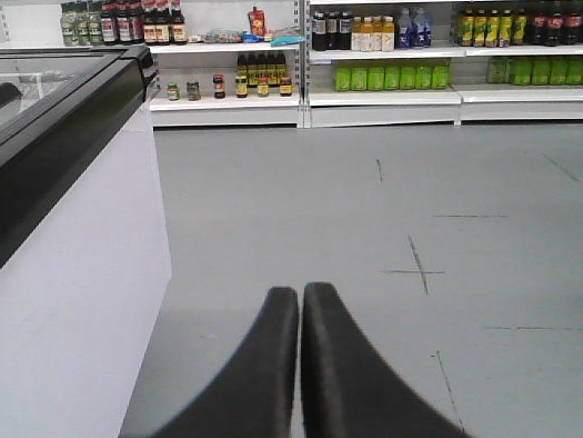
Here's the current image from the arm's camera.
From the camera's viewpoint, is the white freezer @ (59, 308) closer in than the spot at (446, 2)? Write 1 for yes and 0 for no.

1

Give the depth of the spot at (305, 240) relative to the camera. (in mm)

Estimated at 2029mm.

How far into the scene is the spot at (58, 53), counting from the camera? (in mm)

It's about 1011mm away.

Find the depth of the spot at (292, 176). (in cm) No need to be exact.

257cm.

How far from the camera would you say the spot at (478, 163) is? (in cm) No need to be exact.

Close to 265cm.

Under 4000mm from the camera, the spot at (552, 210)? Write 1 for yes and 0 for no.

1

